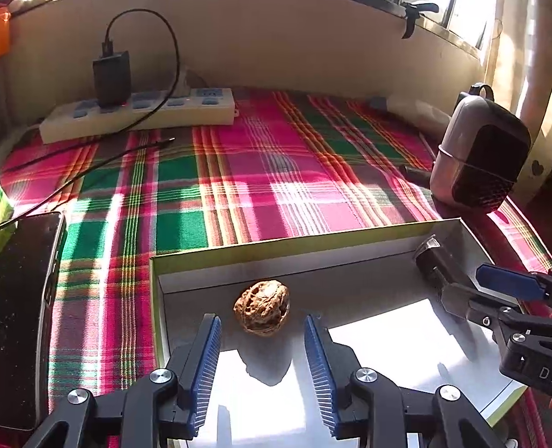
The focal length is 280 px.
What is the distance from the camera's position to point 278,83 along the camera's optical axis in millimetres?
451

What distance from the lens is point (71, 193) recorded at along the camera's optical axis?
209mm

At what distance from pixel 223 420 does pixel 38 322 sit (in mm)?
121

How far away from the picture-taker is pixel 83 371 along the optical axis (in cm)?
11.5

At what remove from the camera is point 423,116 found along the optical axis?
423mm

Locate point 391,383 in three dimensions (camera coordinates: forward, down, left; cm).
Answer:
(7.0, 4.7, -3.6)

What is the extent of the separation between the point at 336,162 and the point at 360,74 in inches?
11.23

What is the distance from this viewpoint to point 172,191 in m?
0.228

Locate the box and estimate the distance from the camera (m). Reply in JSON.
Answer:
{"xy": [170, 279], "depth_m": 0.151}

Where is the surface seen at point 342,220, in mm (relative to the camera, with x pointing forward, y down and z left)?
(236, -4, -56)

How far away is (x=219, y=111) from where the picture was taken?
0.316 meters

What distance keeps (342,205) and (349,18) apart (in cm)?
37.2

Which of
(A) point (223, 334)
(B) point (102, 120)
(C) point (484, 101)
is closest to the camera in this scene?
(A) point (223, 334)

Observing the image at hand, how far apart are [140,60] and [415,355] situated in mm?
492

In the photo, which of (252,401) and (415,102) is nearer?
(252,401)

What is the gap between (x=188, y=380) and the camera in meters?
0.073

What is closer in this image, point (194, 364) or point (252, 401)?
point (194, 364)

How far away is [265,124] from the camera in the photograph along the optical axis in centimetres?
34.8

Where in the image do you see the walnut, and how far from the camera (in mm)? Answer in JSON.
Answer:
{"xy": [262, 307], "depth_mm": 138}
